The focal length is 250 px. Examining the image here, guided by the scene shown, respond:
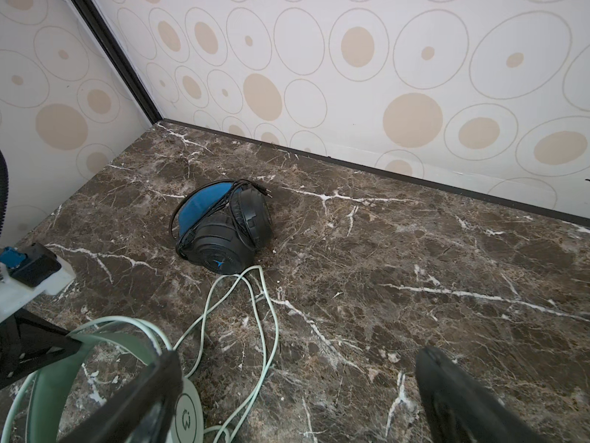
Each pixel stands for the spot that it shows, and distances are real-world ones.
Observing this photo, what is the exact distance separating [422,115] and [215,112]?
0.52m

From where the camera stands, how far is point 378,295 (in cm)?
38.8

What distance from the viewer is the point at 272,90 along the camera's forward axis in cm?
55.4

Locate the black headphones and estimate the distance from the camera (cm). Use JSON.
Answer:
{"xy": [222, 230], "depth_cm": 38.3}

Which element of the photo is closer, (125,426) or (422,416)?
(125,426)

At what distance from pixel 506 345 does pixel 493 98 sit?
1.101ft

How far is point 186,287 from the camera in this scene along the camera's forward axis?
0.45m

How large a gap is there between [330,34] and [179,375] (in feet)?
1.59

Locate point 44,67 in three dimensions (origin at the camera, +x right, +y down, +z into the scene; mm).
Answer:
(-578, -334, 583)

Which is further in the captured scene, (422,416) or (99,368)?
(99,368)

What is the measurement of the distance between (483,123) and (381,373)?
40.0cm

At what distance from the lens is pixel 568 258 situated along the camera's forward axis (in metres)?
0.37

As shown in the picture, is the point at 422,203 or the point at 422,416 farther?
the point at 422,203

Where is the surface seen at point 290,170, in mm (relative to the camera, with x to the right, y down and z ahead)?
(-10, -110, 572)

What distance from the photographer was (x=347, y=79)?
0.46 m

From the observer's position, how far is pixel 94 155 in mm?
718

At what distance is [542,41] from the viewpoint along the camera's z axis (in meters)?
0.30

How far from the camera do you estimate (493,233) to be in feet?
1.35
